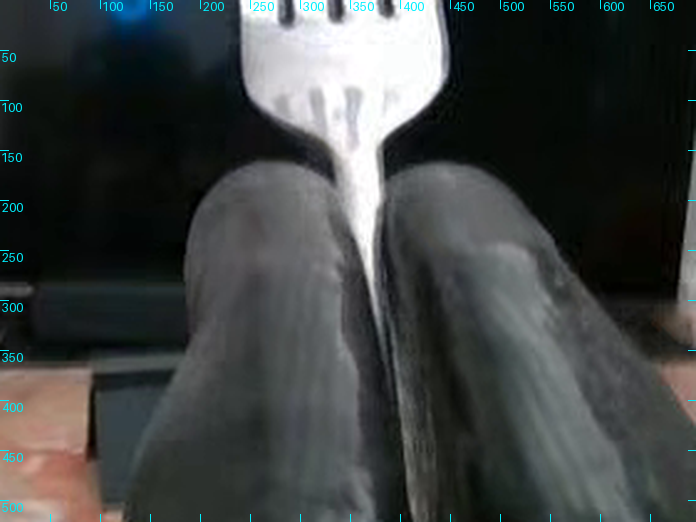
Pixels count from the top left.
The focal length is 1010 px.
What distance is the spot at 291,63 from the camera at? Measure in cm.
12.1

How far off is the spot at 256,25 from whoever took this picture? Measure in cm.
12.4

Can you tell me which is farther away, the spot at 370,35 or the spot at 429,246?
spot at 370,35

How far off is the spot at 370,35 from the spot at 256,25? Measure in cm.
1.4

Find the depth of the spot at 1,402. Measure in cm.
73.5

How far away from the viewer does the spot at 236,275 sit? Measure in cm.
7.7

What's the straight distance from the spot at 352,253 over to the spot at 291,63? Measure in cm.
4.4

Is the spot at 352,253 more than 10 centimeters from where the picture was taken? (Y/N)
N

